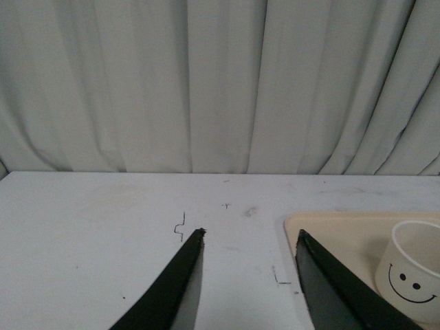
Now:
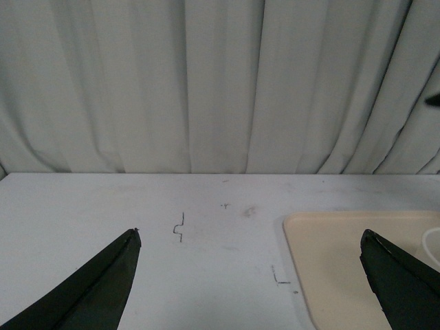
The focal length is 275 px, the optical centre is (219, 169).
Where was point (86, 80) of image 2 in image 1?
[88, 79]
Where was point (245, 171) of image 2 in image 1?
[246, 171]
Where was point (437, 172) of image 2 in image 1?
[438, 174]
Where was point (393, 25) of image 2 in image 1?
[396, 26]
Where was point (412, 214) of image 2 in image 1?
[414, 216]
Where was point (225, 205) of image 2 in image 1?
[226, 205]
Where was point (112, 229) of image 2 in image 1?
[113, 228]
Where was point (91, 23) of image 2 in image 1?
[94, 22]
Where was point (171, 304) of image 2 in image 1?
hidden
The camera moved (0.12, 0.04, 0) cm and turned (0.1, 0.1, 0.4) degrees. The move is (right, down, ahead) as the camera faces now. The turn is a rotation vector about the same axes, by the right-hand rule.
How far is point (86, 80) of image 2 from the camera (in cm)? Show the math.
Same point in image 1: (88, 79)
Lens distortion: small
Without the rotation = (88, 79) rotated by (-0.1, -0.1, -0.4) degrees = (87, 80)
Shift in x = 87 − 86 = 1 px, too small to triangulate
Estimated depth ≈ 47.0 cm
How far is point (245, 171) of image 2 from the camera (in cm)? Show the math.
Same point in image 1: (246, 171)
Lens distortion: small
Without the rotation = (246, 171) rotated by (-0.1, -0.1, -0.4) degrees = (246, 171)
Shift in x = 246 − 245 = 1 px, too small to triangulate
Estimated depth ≈ 60.2 cm
